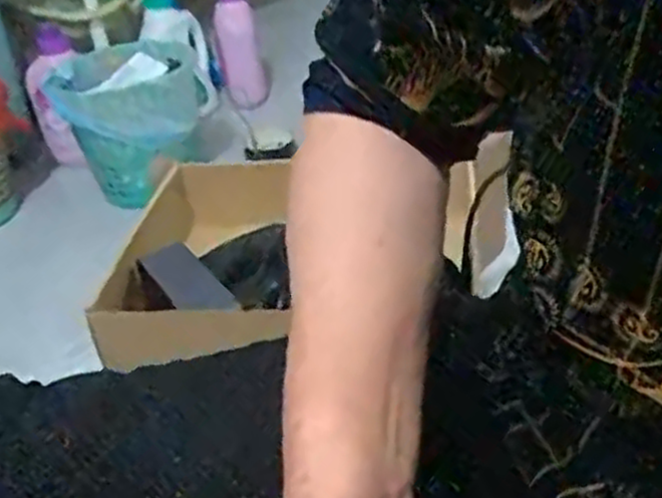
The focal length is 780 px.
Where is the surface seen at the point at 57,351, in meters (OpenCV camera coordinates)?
(-0.594, 0.223, 1.724)

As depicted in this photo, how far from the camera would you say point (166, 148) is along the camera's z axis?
1412mm

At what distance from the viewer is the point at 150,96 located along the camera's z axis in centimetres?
130.5

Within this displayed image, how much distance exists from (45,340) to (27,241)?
0.908 feet

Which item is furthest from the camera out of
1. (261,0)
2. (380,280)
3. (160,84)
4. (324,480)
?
(261,0)

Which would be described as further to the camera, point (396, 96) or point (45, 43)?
point (45, 43)

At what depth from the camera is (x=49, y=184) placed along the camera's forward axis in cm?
151.1

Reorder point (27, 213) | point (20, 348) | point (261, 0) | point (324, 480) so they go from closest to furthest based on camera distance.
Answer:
point (324, 480)
point (27, 213)
point (20, 348)
point (261, 0)

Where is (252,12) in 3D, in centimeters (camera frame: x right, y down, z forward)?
(-17.9, -53.6, 177.9)

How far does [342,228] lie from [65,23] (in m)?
1.421

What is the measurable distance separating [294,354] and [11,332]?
4.727ft

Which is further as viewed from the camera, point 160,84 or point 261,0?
point 261,0

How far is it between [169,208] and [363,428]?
22.67 inches

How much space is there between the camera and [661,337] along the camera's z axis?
0.862 feet

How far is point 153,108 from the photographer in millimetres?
1328

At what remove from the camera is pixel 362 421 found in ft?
0.945

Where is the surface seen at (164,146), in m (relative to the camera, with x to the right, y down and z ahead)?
(-0.297, -0.184, 1.408)

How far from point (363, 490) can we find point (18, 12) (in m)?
1.501

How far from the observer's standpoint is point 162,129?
1.364 metres

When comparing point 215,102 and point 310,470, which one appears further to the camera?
point 215,102

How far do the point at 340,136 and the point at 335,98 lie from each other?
20mm

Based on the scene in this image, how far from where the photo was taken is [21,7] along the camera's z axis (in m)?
1.527

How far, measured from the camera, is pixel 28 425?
1.326ft
